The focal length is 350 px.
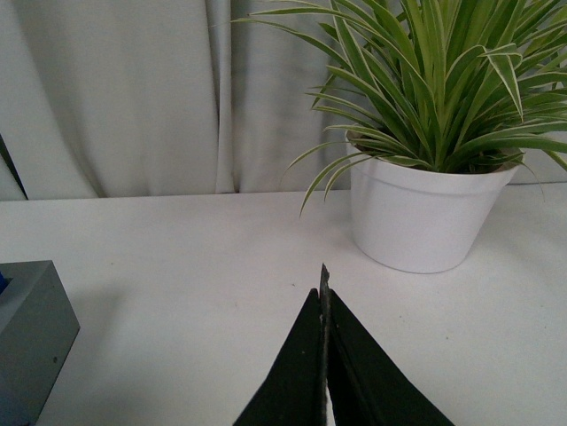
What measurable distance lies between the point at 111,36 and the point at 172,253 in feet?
0.86

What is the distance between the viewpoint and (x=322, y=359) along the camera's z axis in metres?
0.07

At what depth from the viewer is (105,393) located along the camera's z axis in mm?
268

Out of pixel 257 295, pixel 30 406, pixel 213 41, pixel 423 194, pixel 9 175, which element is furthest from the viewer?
pixel 9 175

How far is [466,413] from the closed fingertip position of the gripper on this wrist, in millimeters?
233

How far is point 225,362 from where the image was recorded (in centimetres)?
29.3

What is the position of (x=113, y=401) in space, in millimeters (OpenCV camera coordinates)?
(-128, 139, 263)

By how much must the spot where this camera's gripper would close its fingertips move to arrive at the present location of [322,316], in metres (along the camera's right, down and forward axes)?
(0.001, 0.001, -0.017)

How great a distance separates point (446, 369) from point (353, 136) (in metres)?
0.24

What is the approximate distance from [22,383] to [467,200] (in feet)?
1.25

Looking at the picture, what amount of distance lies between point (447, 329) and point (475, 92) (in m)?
0.21

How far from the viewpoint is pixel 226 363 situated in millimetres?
292

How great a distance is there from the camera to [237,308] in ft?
1.13

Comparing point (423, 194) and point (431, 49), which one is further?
point (423, 194)

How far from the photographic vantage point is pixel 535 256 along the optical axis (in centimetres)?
41.4

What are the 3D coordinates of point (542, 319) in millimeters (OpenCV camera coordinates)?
(245, 97, 330)

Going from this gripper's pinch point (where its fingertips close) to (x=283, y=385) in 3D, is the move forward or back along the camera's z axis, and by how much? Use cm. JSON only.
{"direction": "back", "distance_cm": 3.7}

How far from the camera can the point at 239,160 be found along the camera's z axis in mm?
517

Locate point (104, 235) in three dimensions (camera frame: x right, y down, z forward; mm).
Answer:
(-230, 24, 452)

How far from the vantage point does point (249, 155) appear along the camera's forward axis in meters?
0.51

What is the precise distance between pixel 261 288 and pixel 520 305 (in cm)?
25.9

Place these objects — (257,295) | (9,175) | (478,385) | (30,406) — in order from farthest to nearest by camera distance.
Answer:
(9,175), (257,295), (478,385), (30,406)

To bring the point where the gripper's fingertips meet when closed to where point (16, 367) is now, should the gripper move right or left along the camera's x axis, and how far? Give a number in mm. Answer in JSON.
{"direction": "left", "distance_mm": 188}

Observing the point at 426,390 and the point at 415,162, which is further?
the point at 415,162

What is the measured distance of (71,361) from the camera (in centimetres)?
29.4

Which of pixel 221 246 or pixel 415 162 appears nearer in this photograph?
pixel 415 162

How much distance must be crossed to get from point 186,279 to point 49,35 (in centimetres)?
32.3
